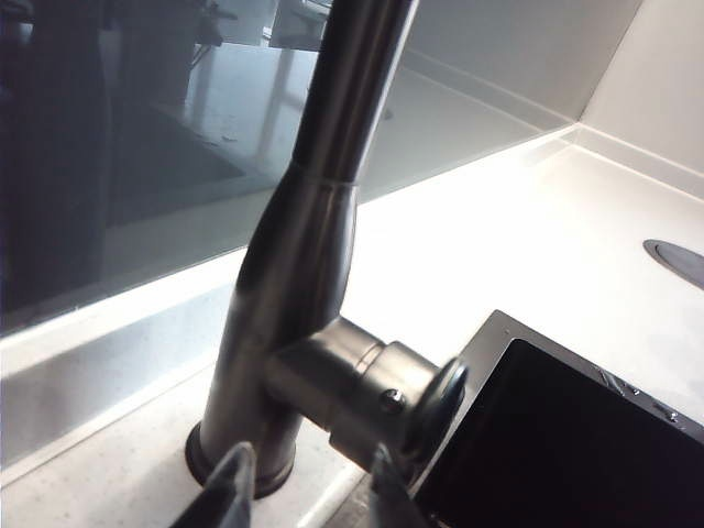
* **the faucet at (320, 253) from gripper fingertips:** 8.2 centimeters
